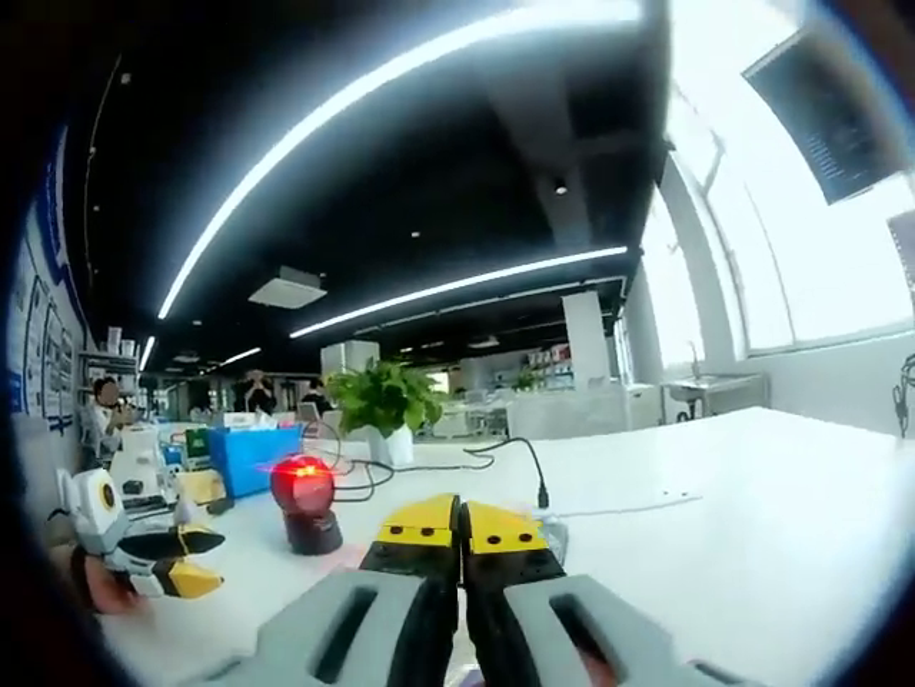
To bring the camera into contact with one of the plant or the scanner, which needs more travel? the plant
Laying a cloth over one half of the frame, left or right, which half leaves the scanner covered? left
If a lamp at the camera lit two equally pale objects, which would get less light, the plant or the scanner? the plant
